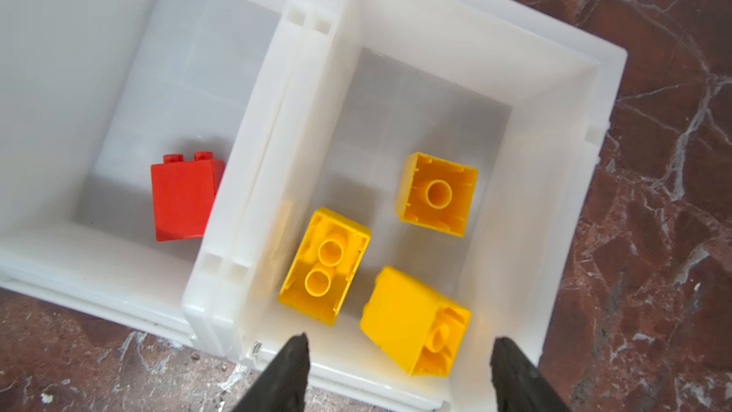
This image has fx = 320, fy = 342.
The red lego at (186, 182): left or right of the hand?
left
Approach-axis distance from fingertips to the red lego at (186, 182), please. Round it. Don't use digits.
nine centimetres
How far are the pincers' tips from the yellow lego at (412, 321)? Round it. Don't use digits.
seven centimetres
